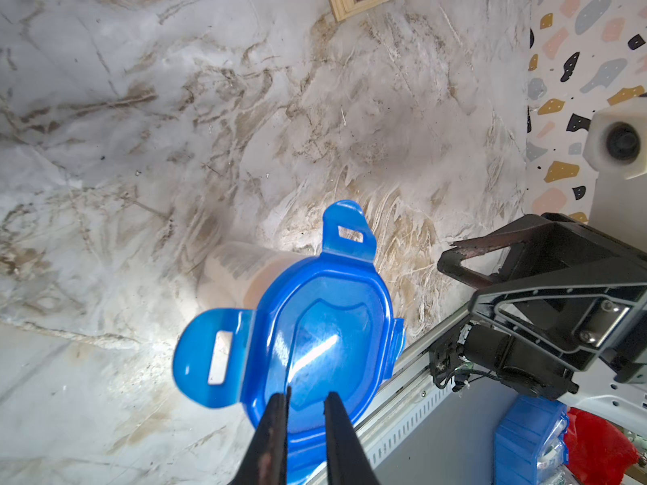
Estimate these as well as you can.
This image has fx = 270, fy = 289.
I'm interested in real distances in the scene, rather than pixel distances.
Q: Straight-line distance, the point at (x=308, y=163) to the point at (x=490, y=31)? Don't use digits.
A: Forty-one centimetres.
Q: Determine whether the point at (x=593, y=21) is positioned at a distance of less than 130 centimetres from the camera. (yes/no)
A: Yes.
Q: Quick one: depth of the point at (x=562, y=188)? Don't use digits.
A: Sixty centimetres.
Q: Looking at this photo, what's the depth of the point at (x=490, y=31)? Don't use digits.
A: Forty-six centimetres.
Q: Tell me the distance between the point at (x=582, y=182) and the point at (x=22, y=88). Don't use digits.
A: Eighty-one centimetres.
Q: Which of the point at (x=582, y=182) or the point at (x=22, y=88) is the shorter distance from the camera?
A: The point at (x=22, y=88).
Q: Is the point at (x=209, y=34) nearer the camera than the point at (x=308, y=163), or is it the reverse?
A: The point at (x=209, y=34).
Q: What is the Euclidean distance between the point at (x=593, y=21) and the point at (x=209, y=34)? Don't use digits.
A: Sixty-six centimetres.
